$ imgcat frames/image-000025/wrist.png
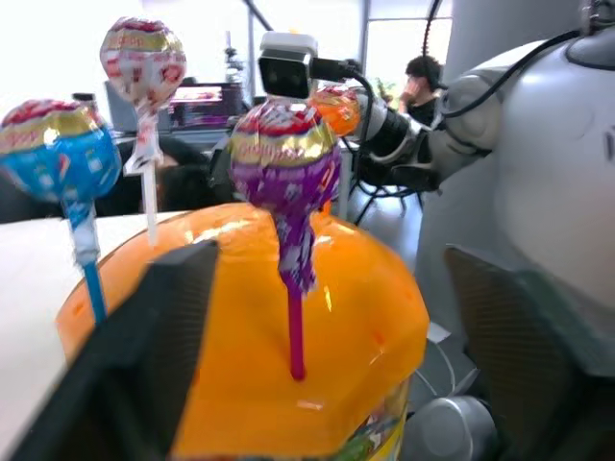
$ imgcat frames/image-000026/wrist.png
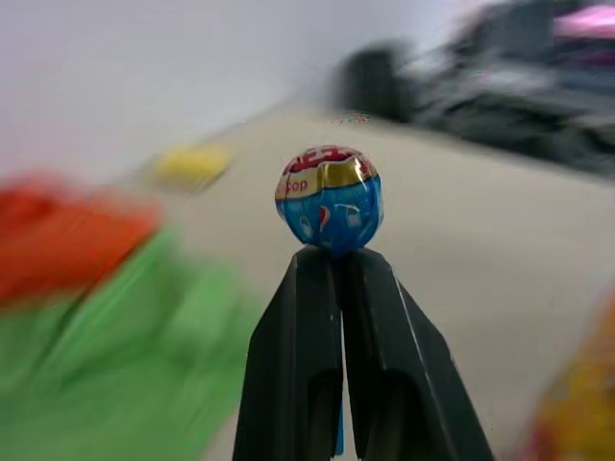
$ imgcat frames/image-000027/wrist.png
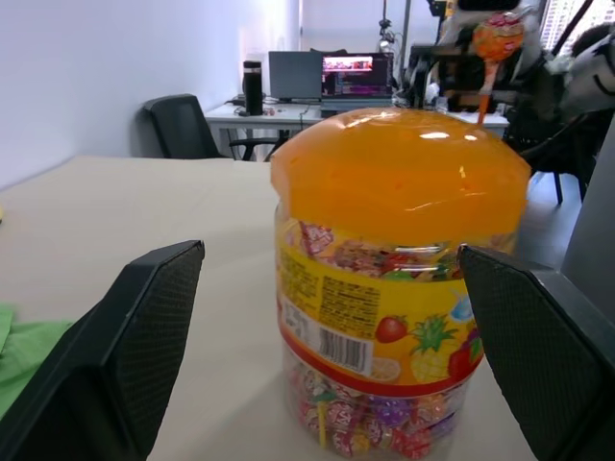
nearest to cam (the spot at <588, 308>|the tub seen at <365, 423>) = spot at <588, 308>
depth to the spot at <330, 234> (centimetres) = 17.0
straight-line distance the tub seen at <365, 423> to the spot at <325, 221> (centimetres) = 12.4
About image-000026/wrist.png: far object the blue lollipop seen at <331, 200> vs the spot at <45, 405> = spot at <45, 405>
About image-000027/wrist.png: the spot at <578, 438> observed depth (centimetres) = 6.1
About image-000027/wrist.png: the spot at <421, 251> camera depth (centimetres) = 15.7
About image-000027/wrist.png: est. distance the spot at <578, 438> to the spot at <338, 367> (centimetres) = 14.1
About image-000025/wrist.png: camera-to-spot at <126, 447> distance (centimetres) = 6.5
